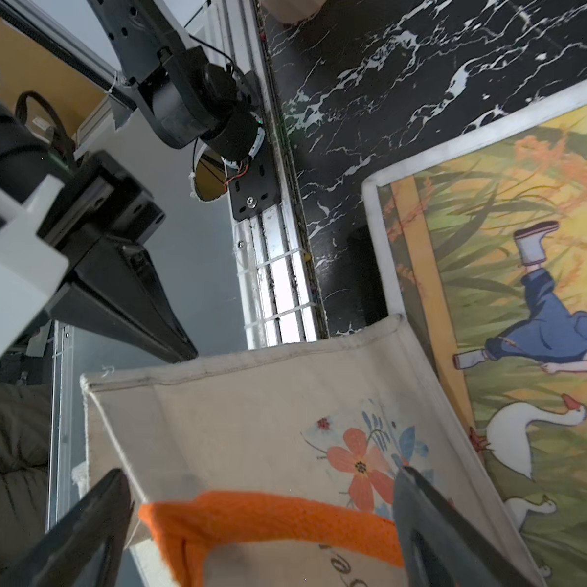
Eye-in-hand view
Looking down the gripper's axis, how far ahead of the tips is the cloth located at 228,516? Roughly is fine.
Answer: Around 0.01 meters to go.
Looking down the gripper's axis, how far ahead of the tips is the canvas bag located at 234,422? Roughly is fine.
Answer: Around 0.05 meters to go.
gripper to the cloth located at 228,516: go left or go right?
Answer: The cloth located at 228,516? left.
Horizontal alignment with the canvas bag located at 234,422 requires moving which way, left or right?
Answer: Easy: left.
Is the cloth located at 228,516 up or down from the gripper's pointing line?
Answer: You'd move down.
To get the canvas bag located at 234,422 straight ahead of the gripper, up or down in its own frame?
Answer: You'd move down.
